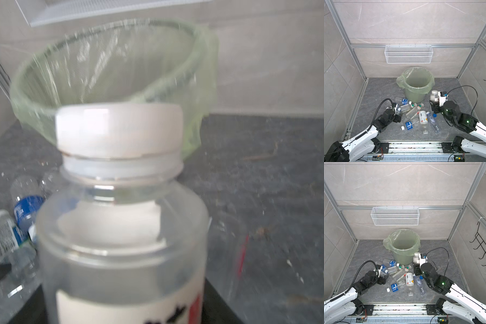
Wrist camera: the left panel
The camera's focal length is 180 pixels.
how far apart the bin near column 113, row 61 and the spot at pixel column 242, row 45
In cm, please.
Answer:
33.4 centimeters.
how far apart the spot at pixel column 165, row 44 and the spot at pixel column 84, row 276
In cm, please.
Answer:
35.5 centimeters.
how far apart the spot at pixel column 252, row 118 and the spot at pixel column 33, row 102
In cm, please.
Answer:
56.7 centimeters.
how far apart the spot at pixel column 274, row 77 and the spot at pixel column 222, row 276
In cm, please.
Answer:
48.4 centimeters.
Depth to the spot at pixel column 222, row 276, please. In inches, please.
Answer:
13.3 inches.
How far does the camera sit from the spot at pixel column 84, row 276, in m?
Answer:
0.045 meters.
